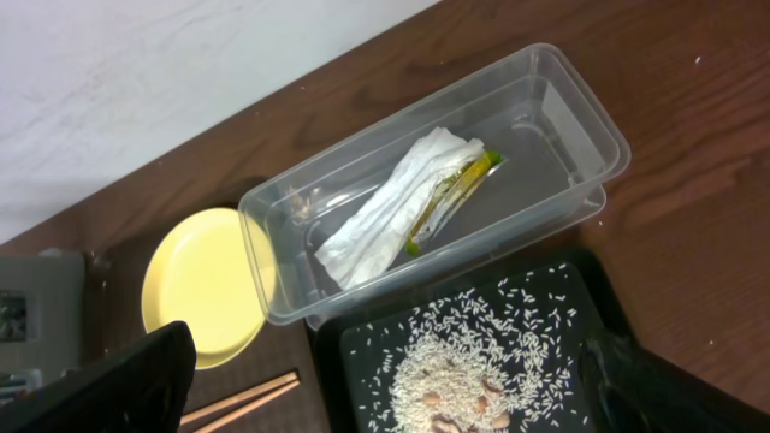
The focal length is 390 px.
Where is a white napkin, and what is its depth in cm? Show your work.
Location: (356, 253)
Endpoints: (335, 278), (462, 138)
Size in the image = √((462 - 335)² + (278 - 138)²) = 189 px
Actual size ≈ 19.5 cm
Distance = focal length · actual size / size in the image = 390 · 19.5 / 189 = 40.2 cm
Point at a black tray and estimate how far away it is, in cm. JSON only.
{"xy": [345, 368], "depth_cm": 39.9}
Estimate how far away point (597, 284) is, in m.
0.351
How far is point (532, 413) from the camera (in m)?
0.341
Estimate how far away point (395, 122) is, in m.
0.352
